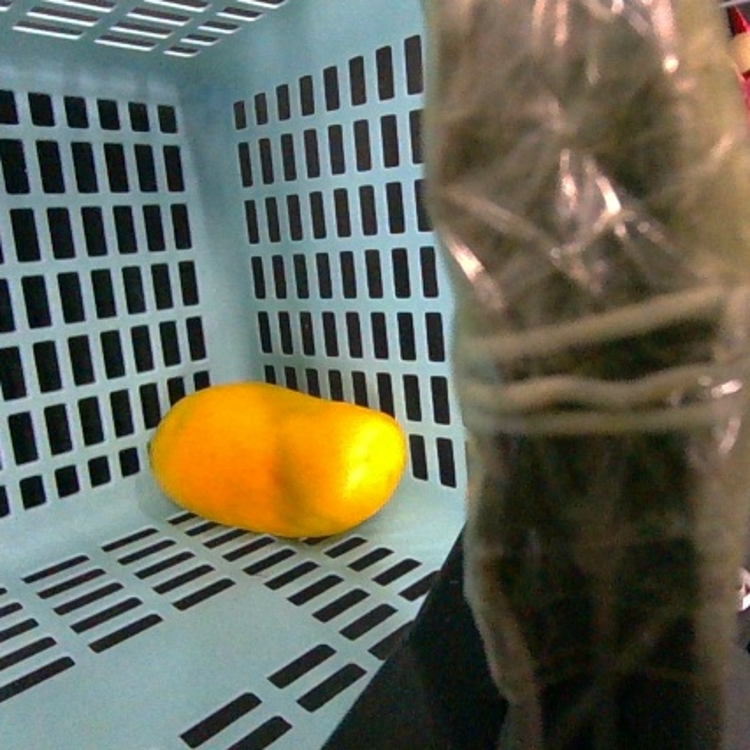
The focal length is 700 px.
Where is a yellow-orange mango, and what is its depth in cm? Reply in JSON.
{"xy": [278, 461], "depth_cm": 29.5}
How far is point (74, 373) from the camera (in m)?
0.300
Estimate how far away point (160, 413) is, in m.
0.329
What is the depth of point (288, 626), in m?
0.245
